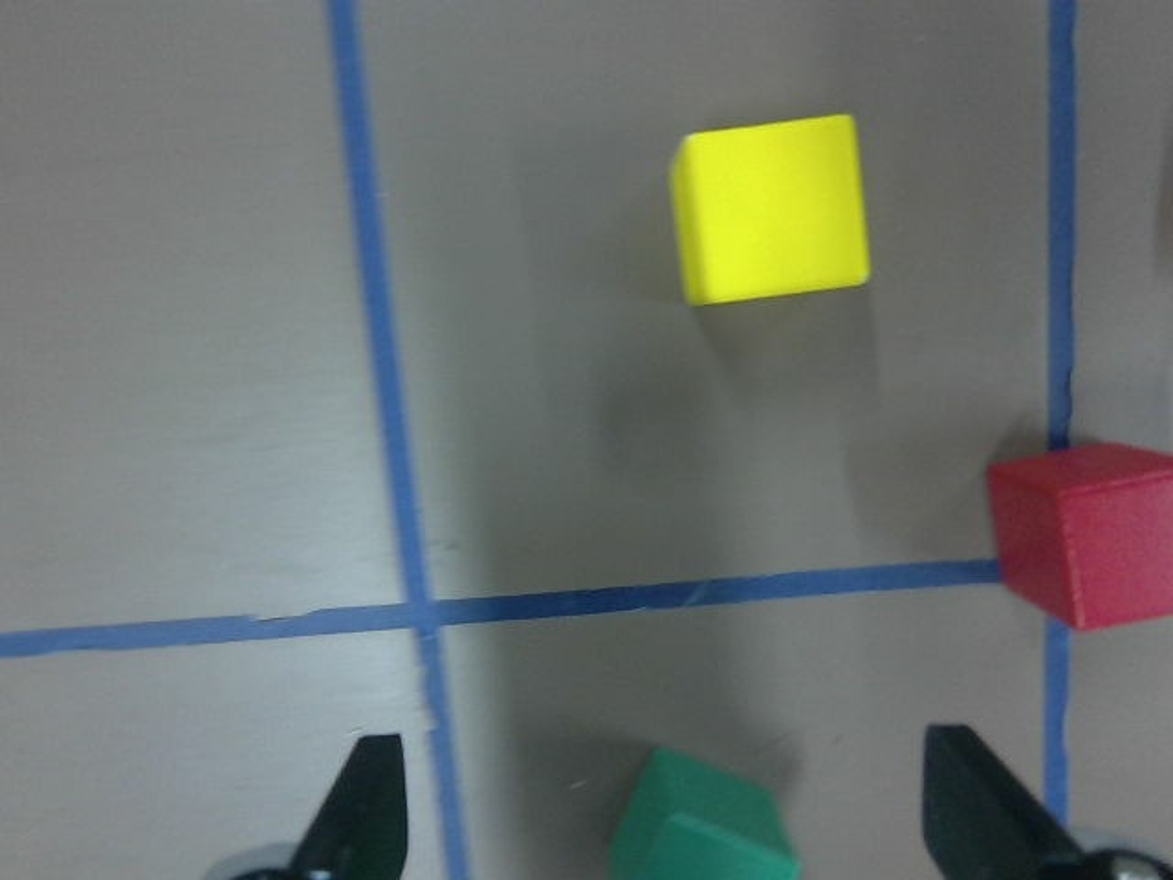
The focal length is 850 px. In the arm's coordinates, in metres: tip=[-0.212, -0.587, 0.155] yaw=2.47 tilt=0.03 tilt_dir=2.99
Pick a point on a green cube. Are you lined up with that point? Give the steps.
Green cube: pixel (699, 824)
Where the gripper would land: (616, 556)
Offset right in the image ≈ 0.024 m
Offset up in the image ≈ -0.082 m
Image right, in the arm's axes = (cos(yaw), sin(yaw)) = (cos(2.47), sin(2.47)) = (-0.783, 0.622)
Image up, in the arm's axes = (-sin(yaw), cos(yaw)) = (-0.622, -0.783)
Move = offset right · image right + offset up · image up = 0.024 · (-0.783, 0.622) + (-0.082) · (-0.622, -0.783) = (0.032, 0.079) m
Target = tip + move = (-0.212, -0.587) + (0.032, 0.079) = (-0.180, -0.508) m
Length of the move = √(0.032² + 0.079²) = 0.085 m
Lined up (within 0.02 m)? 0.085 ≥ 0.02, so no
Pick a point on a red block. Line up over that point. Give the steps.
Red block: pixel (1082, 514)
Where the gripper would land: (616, 556)
Offset right in the image ≈ 0.145 m
Offset up in the image ≈ 0.022 m
Image right, in the arm's axes = (cos(yaw), sin(yaw)) = (cos(2.47), sin(2.47)) = (-0.783, 0.622)
Image up, in the arm's axes = (-sin(yaw), cos(yaw)) = (-0.622, -0.783)
Move = offset right · image right + offset up · image up = 0.145 · (-0.783, 0.622) + 0.022 · (-0.622, -0.783) = (-0.127, 0.073) m
Target = tip + move = (-0.212, -0.587) + (-0.127, 0.073) = (-0.339, -0.514) m
Length of the move = √((-0.127)² + 0.073²) = 0.146 m
Lined up already (within 0.02 m)? 0.146 ≥ 0.02, so no
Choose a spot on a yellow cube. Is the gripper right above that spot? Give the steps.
Yellow cube: pixel (767, 197)
Where the gripper would land: (616, 556)
Offset right in the image ≈ 0.043 m
Offset up in the image ≈ 0.120 m
Image right, in the arm's axes = (cos(yaw), sin(yaw)) = (cos(2.47), sin(2.47)) = (-0.783, 0.622)
Image up, in the arm's axes = (-sin(yaw), cos(yaw)) = (-0.622, -0.783)
Move = offset right · image right + offset up · image up = 0.043 · (-0.783, 0.622) + 0.120 · (-0.622, -0.783) = (-0.108, -0.067) m
Target = tip + move = (-0.212, -0.587) + (-0.108, -0.067) = (-0.320, -0.654) m
Length of the move = √((-0.108)² + (-0.067)²) = 0.127 m
Lined up (within 0.02 m)? 0.127 ≥ 0.02, so no
